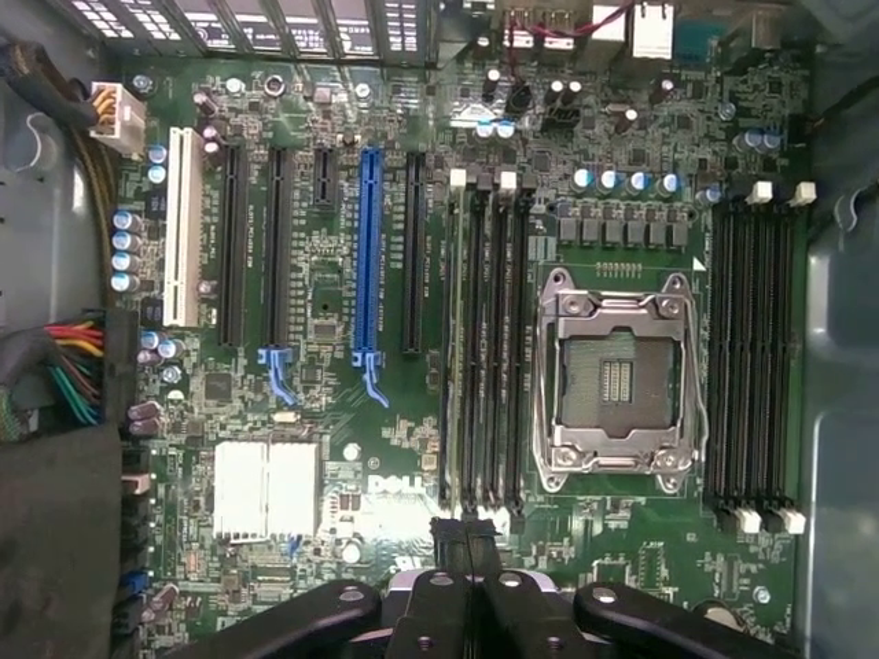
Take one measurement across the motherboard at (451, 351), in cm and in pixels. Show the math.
Actual size ≈ 30.7 cm
Edges: (139, 357), (798, 346)
Size in pixels = √((798 - 139)² + (357 - 346)²) = 659 px
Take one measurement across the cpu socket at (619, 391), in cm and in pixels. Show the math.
Actual size ≈ 8.4 cm
Edges: (618, 473), (622, 293)
Size in pixels = √((622 - 618)² + (473 - 293)²) = 180 px
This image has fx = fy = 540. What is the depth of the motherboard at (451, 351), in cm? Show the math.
Distance = focal length × actual size / size in pixels = 540 × 30.7 / 659 = 25.2 cm
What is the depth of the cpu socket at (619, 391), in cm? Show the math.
Distance = focal length × actual size / size in pixels = 540 × 8.4 / 180 = 25.2 cm
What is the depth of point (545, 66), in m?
0.26
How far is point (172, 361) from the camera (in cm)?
25.0
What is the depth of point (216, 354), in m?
0.25
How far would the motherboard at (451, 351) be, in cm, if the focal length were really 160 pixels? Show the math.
Distance = focal length × actual size / size in pixels = 160 × 30.7 / 659 = 7.5 cm
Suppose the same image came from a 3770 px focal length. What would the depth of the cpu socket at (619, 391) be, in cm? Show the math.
Distance = focal length × actual size / size in pixels = 3770 × 8.4 / 180 = 175.9 cm
